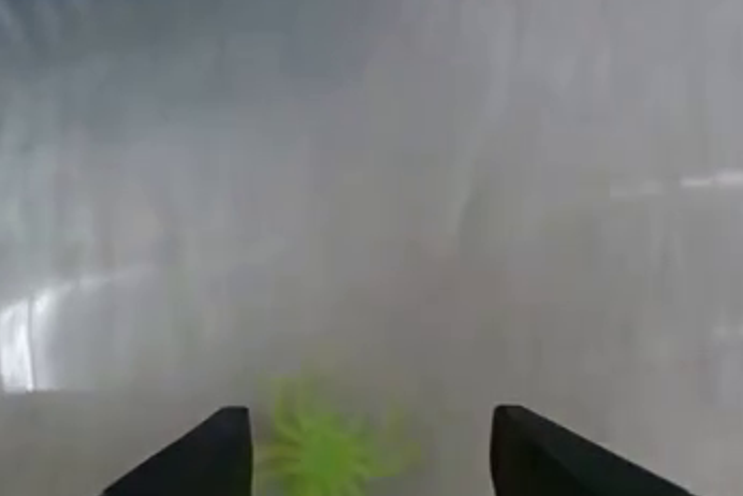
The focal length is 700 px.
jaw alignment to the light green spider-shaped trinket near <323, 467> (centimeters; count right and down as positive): [-0.7, 0.7]
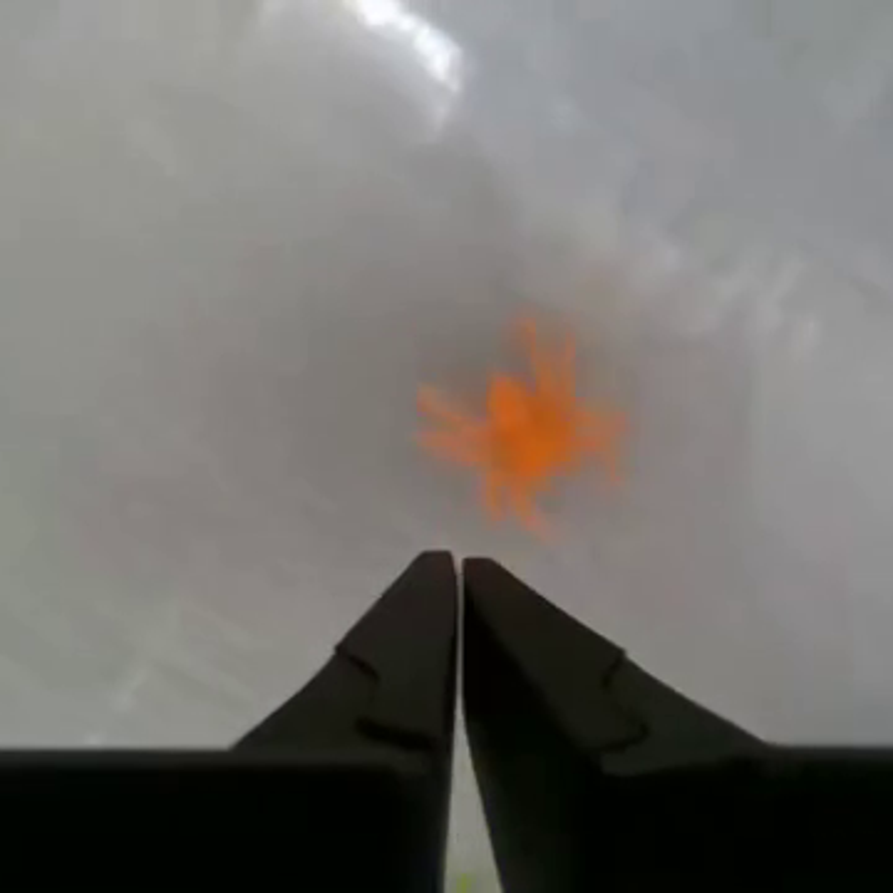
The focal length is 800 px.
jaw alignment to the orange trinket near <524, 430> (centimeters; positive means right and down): [1.0, -1.5]
